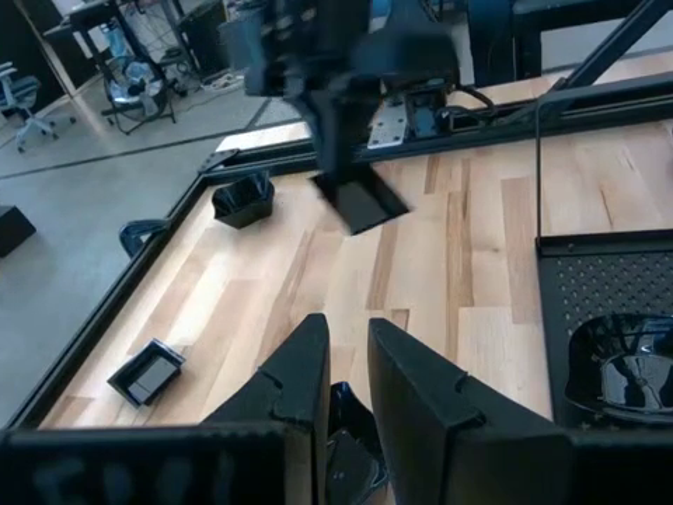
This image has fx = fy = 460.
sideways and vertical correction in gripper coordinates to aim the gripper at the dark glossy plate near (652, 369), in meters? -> right by 0.224 meters, down by 0.123 meters
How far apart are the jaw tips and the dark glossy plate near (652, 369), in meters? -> 0.306 meters
